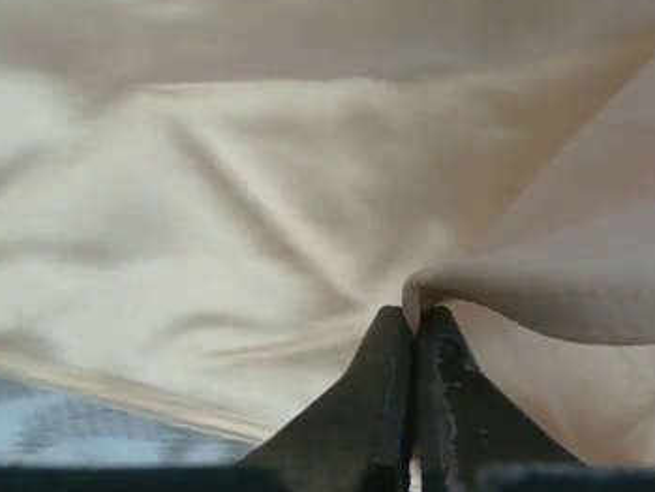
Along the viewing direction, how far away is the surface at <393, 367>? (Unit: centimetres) Close to 10.9cm.
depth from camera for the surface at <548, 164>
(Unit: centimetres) Somewhere near 20.7cm.
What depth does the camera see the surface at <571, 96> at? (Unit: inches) Approximately 8.0in.
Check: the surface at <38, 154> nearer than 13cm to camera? No.
